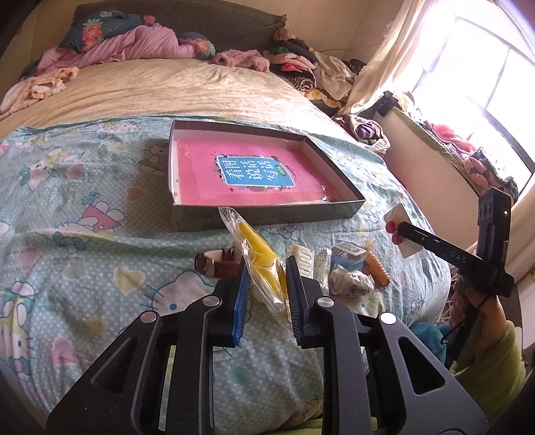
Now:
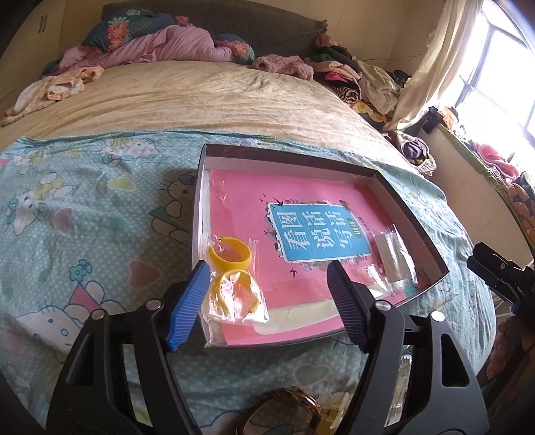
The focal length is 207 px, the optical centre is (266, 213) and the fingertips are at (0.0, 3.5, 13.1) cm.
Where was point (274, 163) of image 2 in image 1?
[223, 132]
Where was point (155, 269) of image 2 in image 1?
[143, 190]
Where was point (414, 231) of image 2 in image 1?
[335, 175]
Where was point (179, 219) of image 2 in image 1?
[157, 164]
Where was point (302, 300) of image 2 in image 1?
[236, 203]
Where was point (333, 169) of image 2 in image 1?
[268, 135]
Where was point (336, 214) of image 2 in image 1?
[266, 162]
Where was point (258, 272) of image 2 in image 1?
[207, 188]
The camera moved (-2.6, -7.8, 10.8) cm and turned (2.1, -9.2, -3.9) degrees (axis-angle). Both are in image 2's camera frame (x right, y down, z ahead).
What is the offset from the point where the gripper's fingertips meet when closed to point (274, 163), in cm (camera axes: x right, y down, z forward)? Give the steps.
Match in image 1: (223, 132)
Lens distortion: too large to triangulate
Depth: about 28.0 cm
Right of the camera: about 1.1 cm
Down from the camera: about -7.0 cm
From the fingertips = (right, down, depth) - fingertips = (1.1, -7.0, 28.0) - (0.0, 3.5, 13.1) = (1.1, -10.5, 14.9) cm
If I closed now, would that point be between the fingertips? no
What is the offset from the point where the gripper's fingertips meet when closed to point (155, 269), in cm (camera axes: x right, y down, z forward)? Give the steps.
Match in image 1: (143, 190)
Lens distortion: too large to triangulate
Depth: about 15.1 cm
Right of the camera: about -9.4 cm
Down from the camera: about 4.7 cm
From the fingertips = (right, down, depth) - fingertips = (-9.4, 4.7, 15.1) - (0.0, 3.5, 13.1) = (-9.4, 1.2, 2.0) cm
If I closed now, would that point be between the fingertips? no
